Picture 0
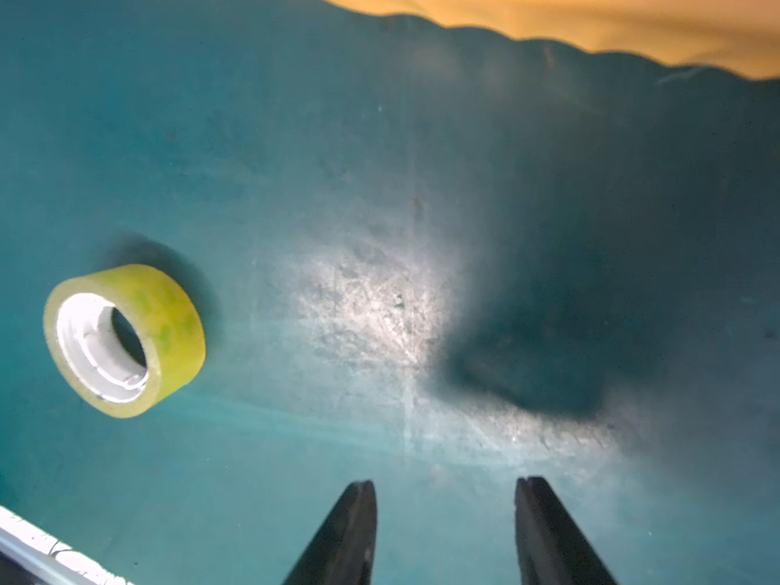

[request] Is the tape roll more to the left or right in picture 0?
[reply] Left
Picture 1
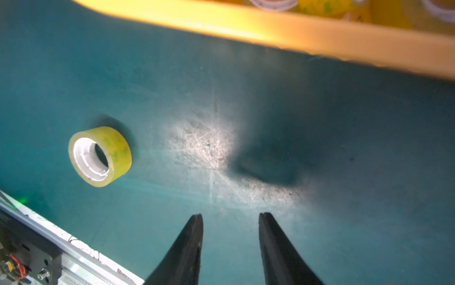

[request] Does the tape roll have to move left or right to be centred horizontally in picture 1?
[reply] Right
